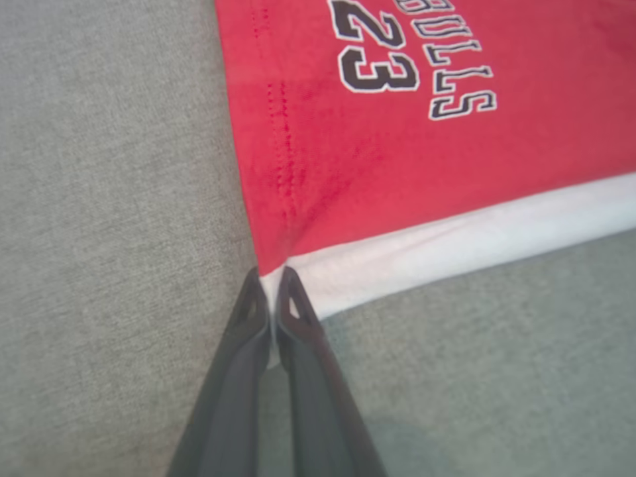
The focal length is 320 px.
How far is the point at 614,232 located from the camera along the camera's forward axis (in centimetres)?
12.6

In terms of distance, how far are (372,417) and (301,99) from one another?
0.349ft

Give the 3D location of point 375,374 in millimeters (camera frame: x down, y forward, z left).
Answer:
(41, 99, -17)

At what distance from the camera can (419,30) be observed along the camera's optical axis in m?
0.13

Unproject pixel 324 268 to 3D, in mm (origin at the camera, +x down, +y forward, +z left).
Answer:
(10, 105, -2)

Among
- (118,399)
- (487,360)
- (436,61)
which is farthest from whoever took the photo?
(436,61)

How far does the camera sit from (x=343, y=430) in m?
0.06

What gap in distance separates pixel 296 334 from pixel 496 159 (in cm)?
9.6

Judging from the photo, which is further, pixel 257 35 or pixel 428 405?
pixel 257 35

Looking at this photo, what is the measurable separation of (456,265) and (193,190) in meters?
0.09

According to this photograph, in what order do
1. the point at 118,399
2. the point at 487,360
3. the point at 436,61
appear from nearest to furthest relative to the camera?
the point at 118,399
the point at 487,360
the point at 436,61

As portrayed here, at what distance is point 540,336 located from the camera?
11.1 centimetres

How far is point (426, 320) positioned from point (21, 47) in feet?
0.60

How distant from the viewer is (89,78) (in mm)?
114

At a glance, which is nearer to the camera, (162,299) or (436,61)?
(162,299)

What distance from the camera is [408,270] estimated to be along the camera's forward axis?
0.11m

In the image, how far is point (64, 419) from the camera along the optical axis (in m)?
0.08

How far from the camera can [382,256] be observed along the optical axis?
109mm

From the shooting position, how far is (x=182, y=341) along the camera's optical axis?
9.2cm

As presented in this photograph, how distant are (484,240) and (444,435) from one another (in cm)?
6.3

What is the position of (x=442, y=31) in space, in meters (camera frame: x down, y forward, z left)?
(-0.079, 0.132, -0.047)

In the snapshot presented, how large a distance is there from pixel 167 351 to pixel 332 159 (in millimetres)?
81

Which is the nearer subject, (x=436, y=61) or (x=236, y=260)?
(x=236, y=260)
